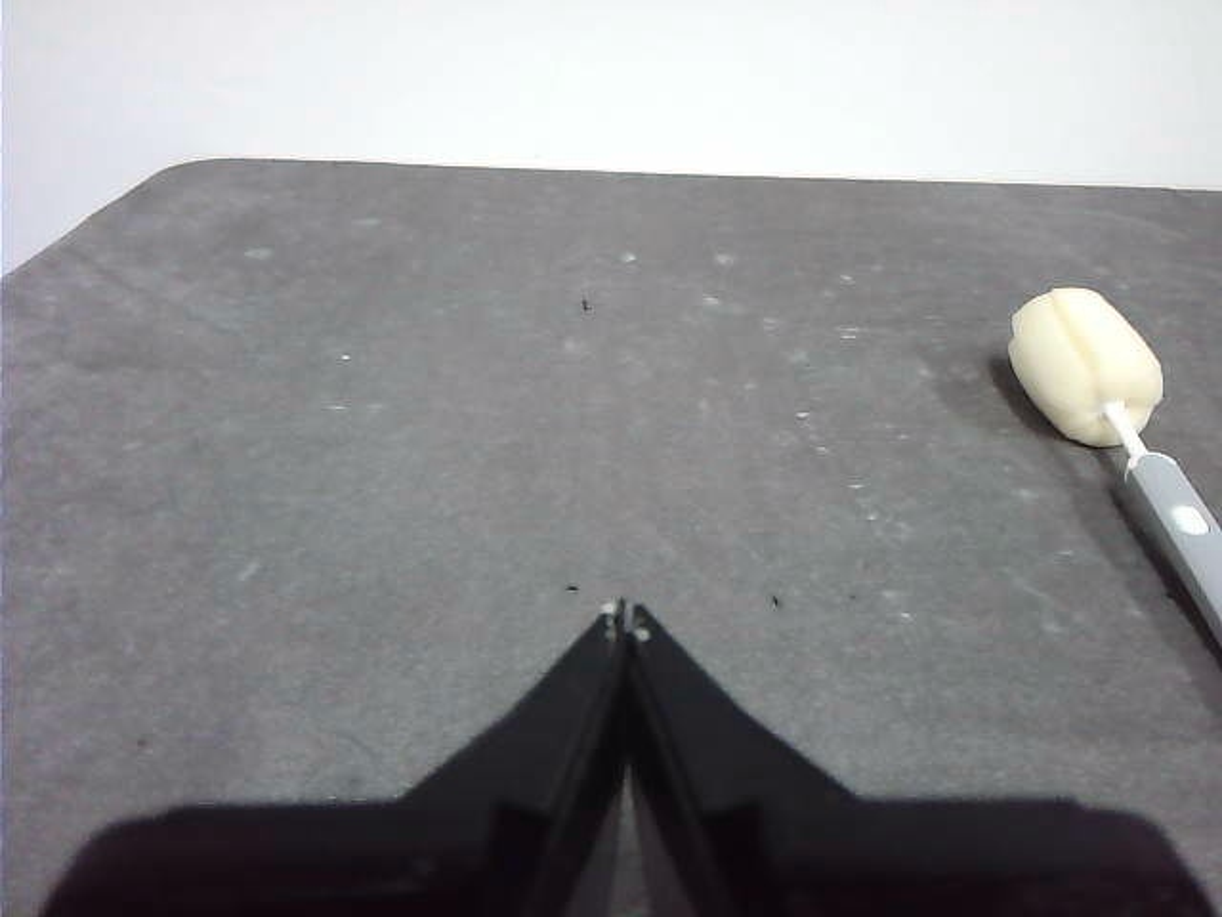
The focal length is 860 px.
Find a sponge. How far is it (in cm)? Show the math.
Location: (1079, 358)
Opposite edges: (1029, 301), (1139, 430)
Apparent size = √((1139 - 1029)² + (430 - 301)²) = 170 px
Real size ≈ 8.1 cm
Depth = focal length · real size / apparent size = 860 · 8.1 / 170 = 41.0 cm
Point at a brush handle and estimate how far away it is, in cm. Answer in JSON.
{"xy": [1186, 530], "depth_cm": 32.2}
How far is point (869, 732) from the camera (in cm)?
26.0
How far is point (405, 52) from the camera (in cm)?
67.9
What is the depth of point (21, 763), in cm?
24.1
